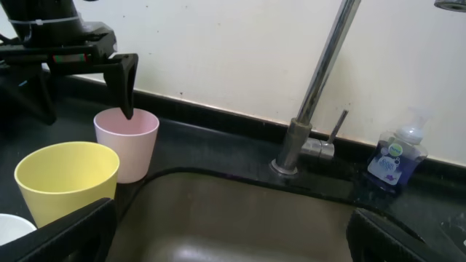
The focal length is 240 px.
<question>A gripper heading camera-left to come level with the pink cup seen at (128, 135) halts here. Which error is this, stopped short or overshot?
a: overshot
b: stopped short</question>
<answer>b: stopped short</answer>
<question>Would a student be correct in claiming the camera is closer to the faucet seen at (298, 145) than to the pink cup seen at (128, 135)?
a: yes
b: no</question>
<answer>b: no</answer>
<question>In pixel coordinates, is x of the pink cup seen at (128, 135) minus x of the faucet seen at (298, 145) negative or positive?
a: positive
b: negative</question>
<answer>b: negative</answer>
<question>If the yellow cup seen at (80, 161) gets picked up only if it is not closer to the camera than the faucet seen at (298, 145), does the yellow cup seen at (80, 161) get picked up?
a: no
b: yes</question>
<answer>a: no</answer>
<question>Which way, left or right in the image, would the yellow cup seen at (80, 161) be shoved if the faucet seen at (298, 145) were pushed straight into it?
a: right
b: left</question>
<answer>b: left</answer>
